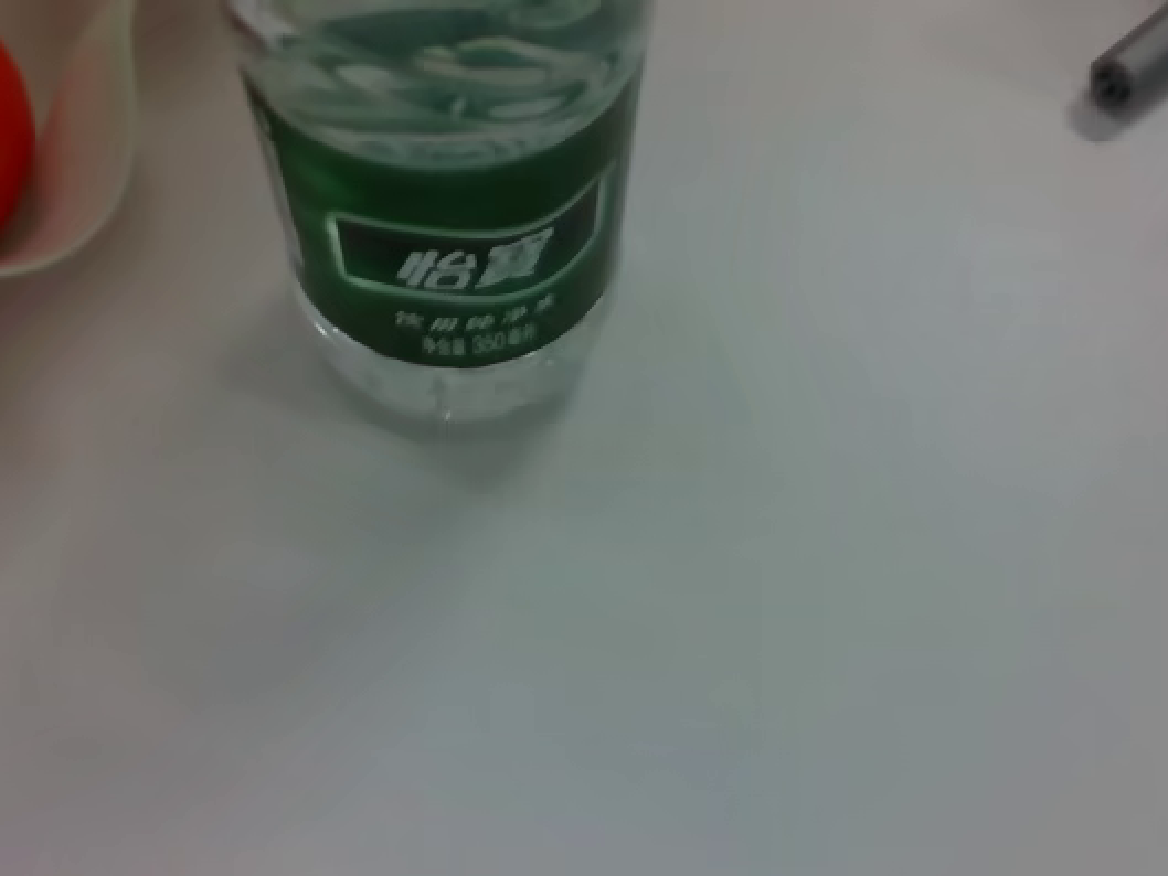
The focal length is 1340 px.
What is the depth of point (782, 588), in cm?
24.3
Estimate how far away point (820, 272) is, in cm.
26.9
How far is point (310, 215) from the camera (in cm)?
19.8
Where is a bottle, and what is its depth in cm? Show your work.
Position in the image: (447, 219)
Endpoints: (281, 214), (623, 214)
Span in pixels = 623 − 281 = 342 px
Real span ≈ 5.3 cm
Distance from the camera = focal length × real span ÷ span in pixels = 1340 × 5.3 ÷ 342 = 20.8 cm
